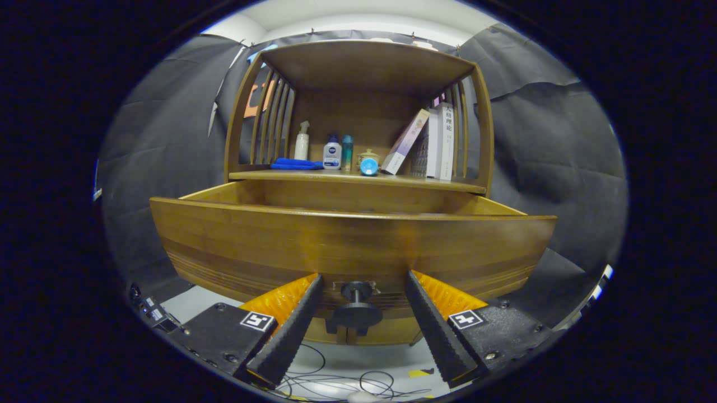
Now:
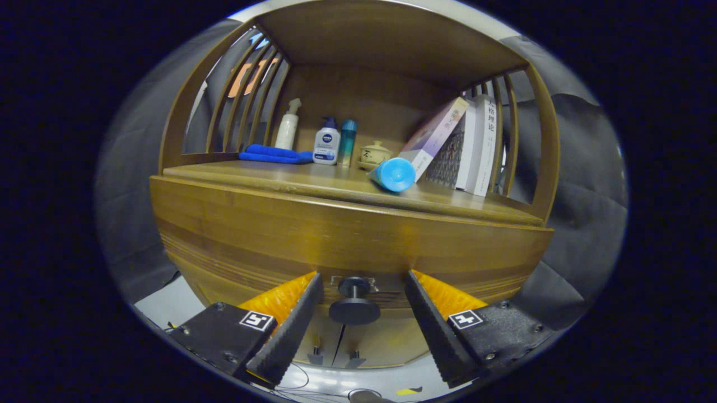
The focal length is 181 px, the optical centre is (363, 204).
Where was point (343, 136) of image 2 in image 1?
[344, 148]
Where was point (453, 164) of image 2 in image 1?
[424, 159]
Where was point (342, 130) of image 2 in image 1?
[342, 143]
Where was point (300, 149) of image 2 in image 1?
[313, 159]
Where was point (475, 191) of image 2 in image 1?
[441, 177]
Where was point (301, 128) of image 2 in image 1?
[311, 143]
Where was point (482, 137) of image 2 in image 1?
[442, 137]
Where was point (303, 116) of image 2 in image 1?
[312, 134]
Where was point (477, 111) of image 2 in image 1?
[438, 117]
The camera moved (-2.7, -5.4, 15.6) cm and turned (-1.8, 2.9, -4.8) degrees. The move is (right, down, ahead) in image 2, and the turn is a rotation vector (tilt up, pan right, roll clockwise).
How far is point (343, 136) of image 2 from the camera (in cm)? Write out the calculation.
Same point in image 1: (344, 148)
Lens distortion: too large to triangulate
Depth ≈ 41.8 cm
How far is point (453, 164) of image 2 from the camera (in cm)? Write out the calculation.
Same point in image 1: (424, 159)
Lens distortion: too large to triangulate
Depth ≈ 34.5 cm
